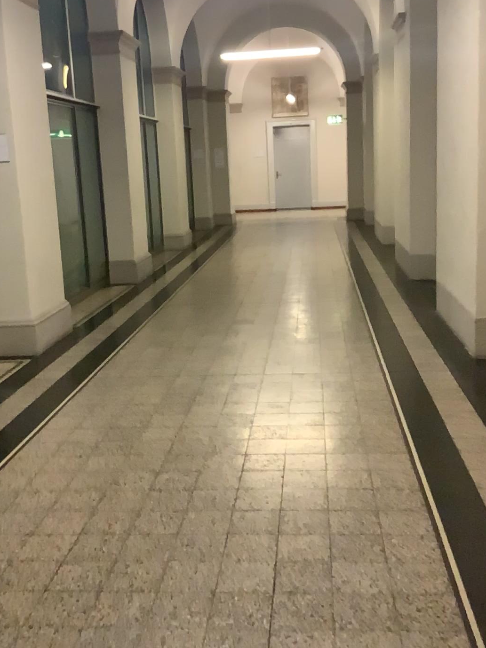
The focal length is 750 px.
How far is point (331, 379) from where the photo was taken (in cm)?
488

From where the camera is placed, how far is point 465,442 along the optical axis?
3772mm

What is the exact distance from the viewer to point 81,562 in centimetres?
286

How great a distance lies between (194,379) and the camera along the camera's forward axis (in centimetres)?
500

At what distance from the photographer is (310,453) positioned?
377 cm

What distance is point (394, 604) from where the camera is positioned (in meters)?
2.51

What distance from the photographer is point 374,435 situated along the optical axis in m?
3.95

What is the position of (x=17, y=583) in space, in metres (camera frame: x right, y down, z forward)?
(-0.80, 0.92, 2.74)

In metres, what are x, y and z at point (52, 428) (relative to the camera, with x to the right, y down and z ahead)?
(-1.06, 0.58, 4.25)

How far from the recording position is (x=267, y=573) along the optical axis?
273 cm

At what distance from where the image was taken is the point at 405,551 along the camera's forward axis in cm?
282

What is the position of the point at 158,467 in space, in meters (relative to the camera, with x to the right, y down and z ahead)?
(-0.41, 0.69, 3.69)
